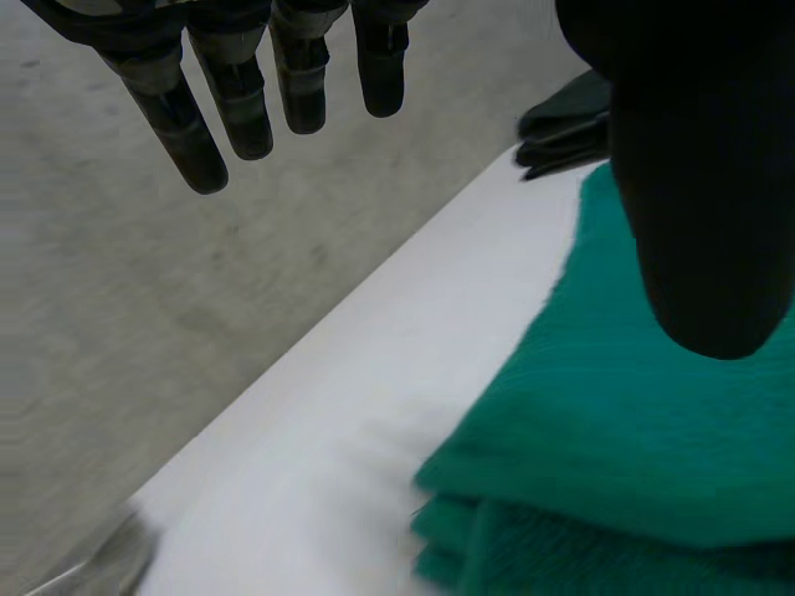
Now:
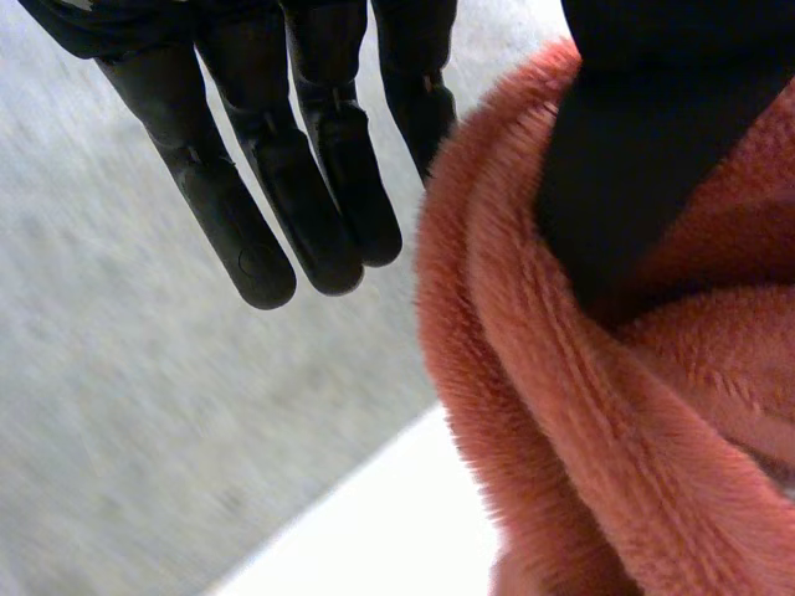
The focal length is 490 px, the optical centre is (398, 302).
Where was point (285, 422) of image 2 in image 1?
[351, 183]
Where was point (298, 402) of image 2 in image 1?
[360, 164]
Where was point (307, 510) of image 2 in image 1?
[384, 259]
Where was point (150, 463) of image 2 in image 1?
[242, 224]
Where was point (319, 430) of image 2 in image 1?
[384, 189]
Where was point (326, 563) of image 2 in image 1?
[407, 282]
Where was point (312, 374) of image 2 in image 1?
[368, 136]
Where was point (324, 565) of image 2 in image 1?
[406, 284]
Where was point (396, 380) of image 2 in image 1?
[452, 138]
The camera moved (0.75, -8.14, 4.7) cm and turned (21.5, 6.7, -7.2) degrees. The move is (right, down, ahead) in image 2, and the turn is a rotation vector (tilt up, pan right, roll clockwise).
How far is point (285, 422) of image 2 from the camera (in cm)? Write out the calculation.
Same point in image 1: (351, 183)
Lens distortion: small
Without the rotation = (351, 183) rotated by (-21.5, -6.7, 7.2) degrees = (297, 360)
Disparity in y = 360 - 422 = -62 px
Pixels from centre = 360 - 302 = 58 px
Depth = (focal length * move down - pixels from centre * move ahead) / disparity = (490 * (-8.14) - 58 * 4.7) / (-62) = (-3988.6 - 272.6) / (-62) = -4261.2 / (-62) = 68.7 cm
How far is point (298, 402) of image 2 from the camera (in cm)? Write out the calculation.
Same point in image 1: (360, 164)
Lens distortion: small
Without the rotation = (360, 164) rotated by (-21.5, -6.7, 7.2) degrees = (309, 343)
Disparity in y = 343 - 402 = -59 px
Pixels from centre = 343 - 302 = 41 px
Depth = (focal length * move down - pixels from centre * move ahead) / disparity = (490 * (-8.14) - 41 * 4.7) / (-59) = (-3988.6 - 192.7) / (-59) = -4181.3 / (-59) = 70.9 cm
